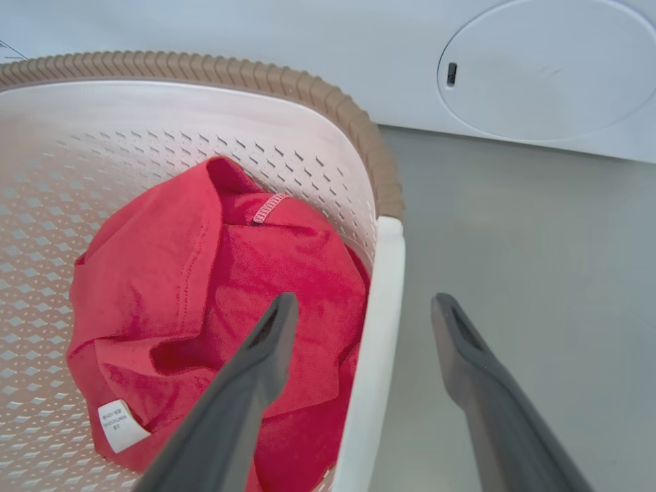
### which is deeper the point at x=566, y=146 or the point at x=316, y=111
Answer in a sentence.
The point at x=566, y=146 is farther.

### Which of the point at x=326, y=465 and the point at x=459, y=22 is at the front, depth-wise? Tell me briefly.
The point at x=459, y=22, it seems.

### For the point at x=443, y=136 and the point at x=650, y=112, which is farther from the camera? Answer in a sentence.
The point at x=443, y=136 lies farther out.

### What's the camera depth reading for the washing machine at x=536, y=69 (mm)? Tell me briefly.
Roughly 144mm.

